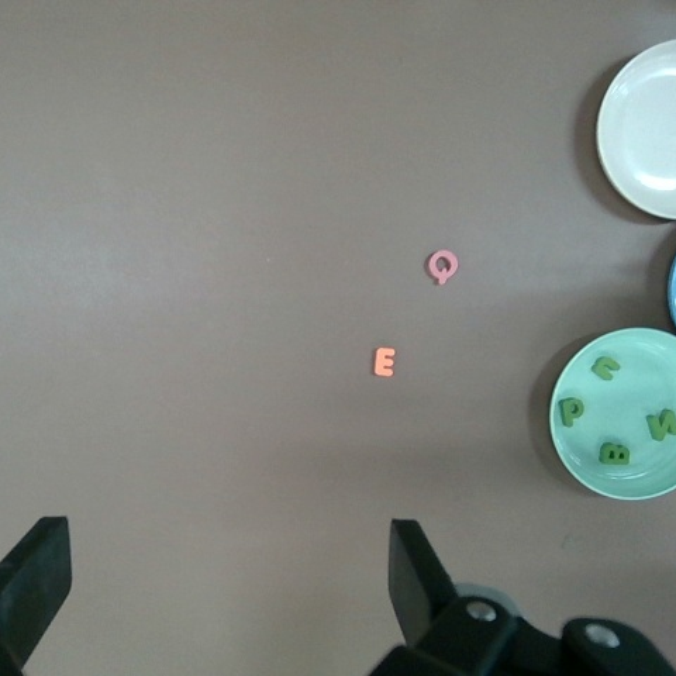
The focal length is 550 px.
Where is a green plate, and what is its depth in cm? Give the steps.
Position in the image: (630, 404)
Edge pixels: (629, 328), (629, 499)
Apparent span = 499 - 328 = 171 px
Actual span ~ 19.8 cm
Distance = focal length * actual span / apparent span = 550 * 19.8 / 171 = 63.7 cm
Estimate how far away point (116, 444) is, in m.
0.640
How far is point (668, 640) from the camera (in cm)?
66.1
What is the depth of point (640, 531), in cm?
65.4
